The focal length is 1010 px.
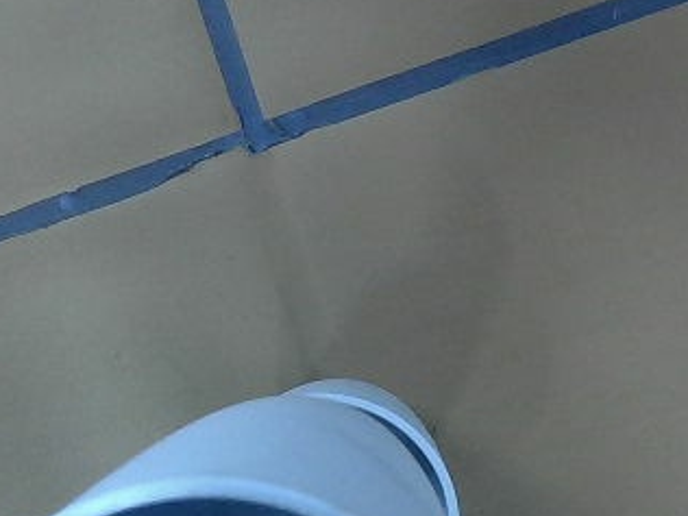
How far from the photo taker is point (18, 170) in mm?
398

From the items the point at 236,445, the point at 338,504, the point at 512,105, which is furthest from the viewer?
the point at 512,105

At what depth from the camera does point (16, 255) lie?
400mm

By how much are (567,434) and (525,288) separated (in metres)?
0.059

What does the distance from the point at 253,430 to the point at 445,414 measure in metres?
0.216

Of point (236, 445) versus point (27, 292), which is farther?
point (27, 292)

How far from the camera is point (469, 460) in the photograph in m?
0.386

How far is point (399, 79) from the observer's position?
1.259ft

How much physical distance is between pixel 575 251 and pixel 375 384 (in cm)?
9.2

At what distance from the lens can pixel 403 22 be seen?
1.255 feet

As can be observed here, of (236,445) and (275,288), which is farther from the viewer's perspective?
(275,288)

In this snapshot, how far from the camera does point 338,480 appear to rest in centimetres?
15.4

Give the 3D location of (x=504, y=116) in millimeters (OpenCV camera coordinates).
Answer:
(60, -53, 380)

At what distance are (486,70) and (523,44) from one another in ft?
0.055

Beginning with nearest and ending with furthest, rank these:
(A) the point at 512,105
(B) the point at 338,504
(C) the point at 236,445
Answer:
1. (B) the point at 338,504
2. (C) the point at 236,445
3. (A) the point at 512,105

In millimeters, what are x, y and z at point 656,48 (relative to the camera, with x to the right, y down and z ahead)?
(116, -78, 374)

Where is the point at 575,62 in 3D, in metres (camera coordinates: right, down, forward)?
(0.087, -0.073, 0.377)

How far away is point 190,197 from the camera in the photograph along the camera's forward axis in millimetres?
393

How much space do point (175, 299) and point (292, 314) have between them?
0.046m

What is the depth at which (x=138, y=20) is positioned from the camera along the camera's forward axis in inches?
15.43

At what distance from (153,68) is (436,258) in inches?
5.08

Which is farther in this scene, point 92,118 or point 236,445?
point 92,118

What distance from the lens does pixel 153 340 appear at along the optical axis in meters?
0.396
